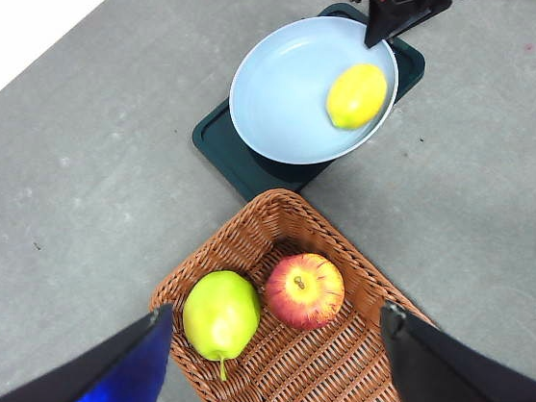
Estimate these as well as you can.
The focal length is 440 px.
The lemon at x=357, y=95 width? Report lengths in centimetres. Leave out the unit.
7.6

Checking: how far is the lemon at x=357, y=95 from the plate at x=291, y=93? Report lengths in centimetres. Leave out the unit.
10.2

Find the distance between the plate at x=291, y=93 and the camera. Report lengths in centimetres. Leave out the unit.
55.5

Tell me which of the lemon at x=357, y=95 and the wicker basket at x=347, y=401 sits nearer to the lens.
wicker basket

